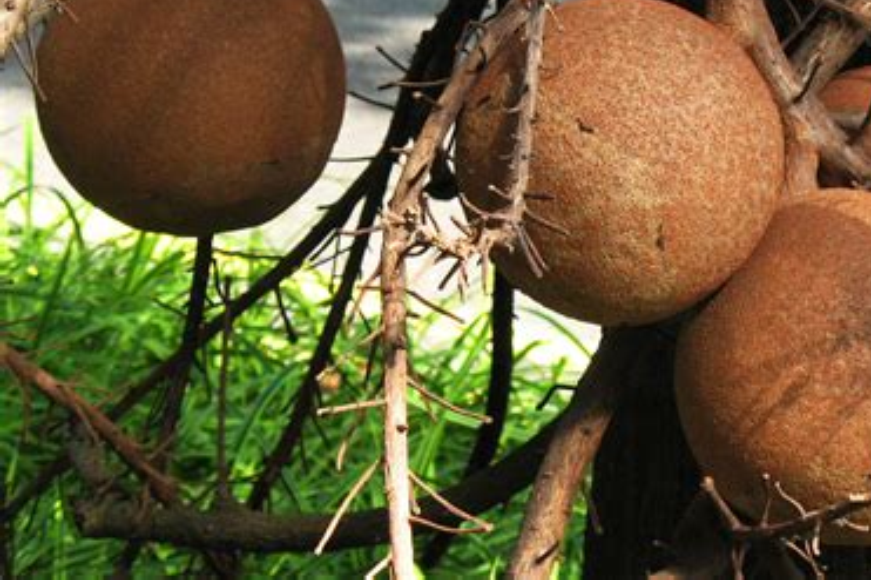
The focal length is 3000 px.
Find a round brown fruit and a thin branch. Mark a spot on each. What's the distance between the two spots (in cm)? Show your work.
Round brown fruit: pixel (846, 365), depth ~ 144.6 cm
Thin branch: pixel (308, 527), depth ~ 189.0 cm
Gap across the image ~ 32.2 cm
Depth gap = 189.0 - 144.6 = 44.4 cm
Straight-line distance = sqrt(gap across the image**2 + depth gap**2) = sqrt(32.2**2 + 44.4**2) = 54.8 cm
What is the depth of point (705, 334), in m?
1.473
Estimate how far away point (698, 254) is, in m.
1.429
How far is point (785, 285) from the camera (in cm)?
145.8
